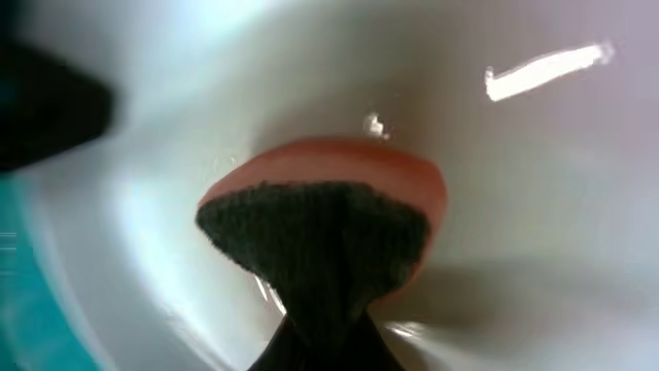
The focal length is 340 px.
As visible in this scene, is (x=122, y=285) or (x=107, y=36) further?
(x=122, y=285)

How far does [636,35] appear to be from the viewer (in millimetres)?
64

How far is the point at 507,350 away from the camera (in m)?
0.09

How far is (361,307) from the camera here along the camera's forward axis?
0.07m

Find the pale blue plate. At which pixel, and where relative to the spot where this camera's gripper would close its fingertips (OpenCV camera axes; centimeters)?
(535, 186), offset (4.8, -3.4, -1.9)

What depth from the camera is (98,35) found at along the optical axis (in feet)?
0.29

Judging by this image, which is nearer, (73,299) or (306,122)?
(306,122)

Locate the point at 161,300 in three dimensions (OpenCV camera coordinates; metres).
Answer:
(-0.055, 0.039, 0.110)

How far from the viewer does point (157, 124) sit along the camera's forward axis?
9.4 centimetres

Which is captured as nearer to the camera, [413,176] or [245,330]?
[413,176]

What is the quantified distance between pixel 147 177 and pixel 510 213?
0.10m

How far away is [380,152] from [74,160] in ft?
0.32

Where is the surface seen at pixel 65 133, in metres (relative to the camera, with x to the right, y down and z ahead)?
(-0.066, -0.013, 0.084)

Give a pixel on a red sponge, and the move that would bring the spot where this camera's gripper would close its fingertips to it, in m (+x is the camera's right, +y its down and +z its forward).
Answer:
(330, 206), offset (0.001, -0.030, -0.029)

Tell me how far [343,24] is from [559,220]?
6.7cm

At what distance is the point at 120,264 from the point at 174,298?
0.02 m

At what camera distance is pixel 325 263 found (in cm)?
6.5

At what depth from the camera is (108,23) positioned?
0.292 ft

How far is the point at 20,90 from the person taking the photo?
75 mm
